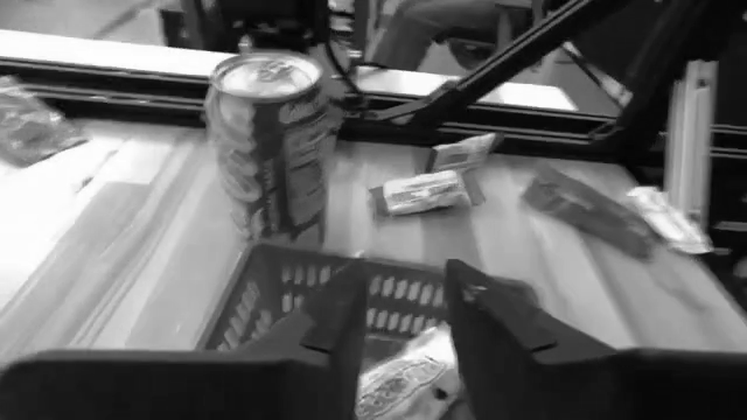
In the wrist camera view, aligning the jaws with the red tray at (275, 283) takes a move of 0.065 m left and 0.051 m down.
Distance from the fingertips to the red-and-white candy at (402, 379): 0.093 m.
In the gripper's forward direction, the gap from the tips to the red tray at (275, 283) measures 0.083 m.
